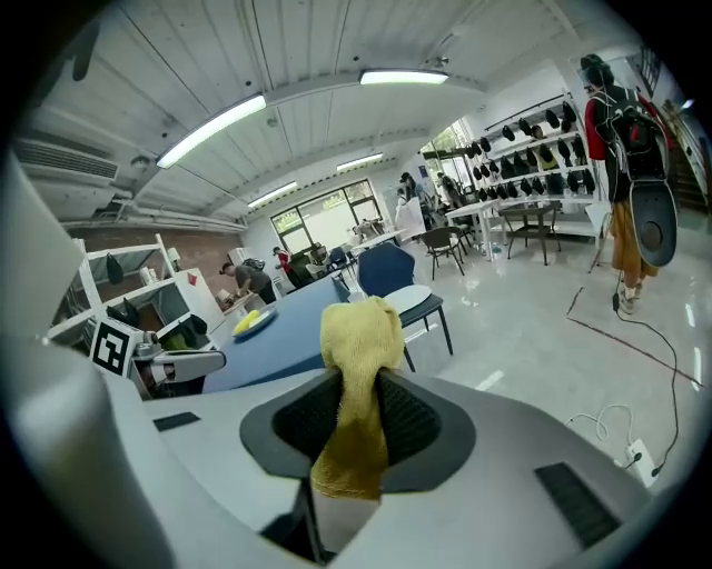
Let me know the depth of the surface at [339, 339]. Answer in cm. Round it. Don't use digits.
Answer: eleven centimetres
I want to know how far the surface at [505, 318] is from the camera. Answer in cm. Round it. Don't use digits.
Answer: one hundred eight centimetres
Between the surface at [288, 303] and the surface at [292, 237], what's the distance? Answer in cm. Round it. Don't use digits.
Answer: four hundred thirty-two centimetres
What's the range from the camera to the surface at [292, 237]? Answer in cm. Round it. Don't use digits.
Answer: four hundred fifty-nine centimetres
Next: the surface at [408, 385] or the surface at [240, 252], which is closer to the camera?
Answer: the surface at [408, 385]
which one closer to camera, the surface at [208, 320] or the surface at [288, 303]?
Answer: the surface at [288, 303]
